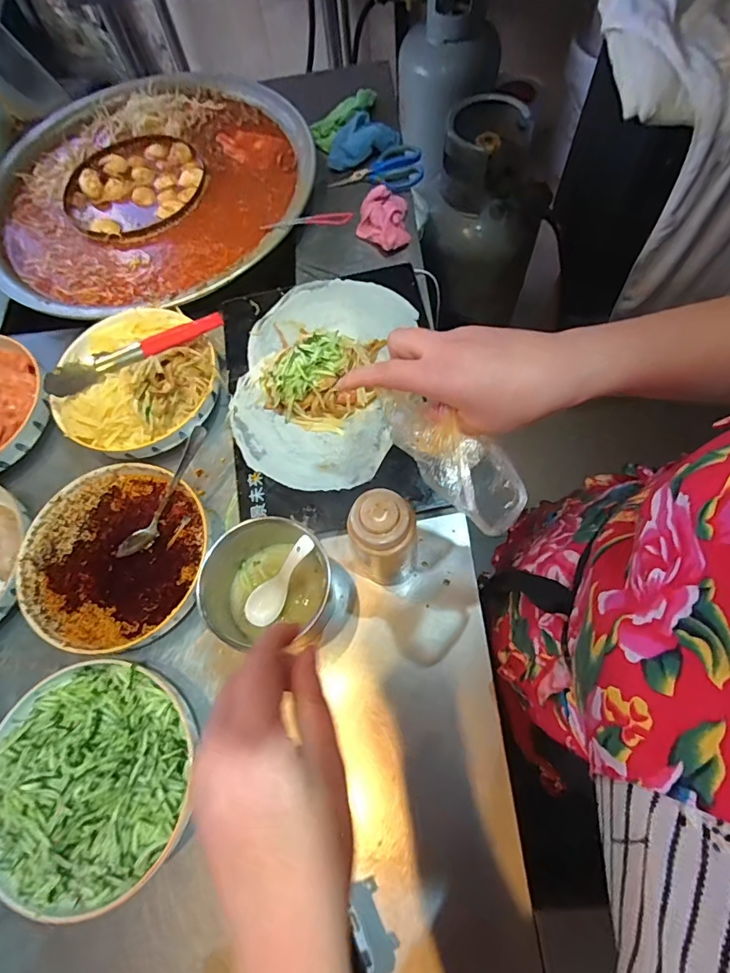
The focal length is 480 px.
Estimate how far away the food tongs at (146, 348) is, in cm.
63.5
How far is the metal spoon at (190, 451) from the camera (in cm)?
59.5
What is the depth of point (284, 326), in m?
0.619
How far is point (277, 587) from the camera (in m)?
0.532
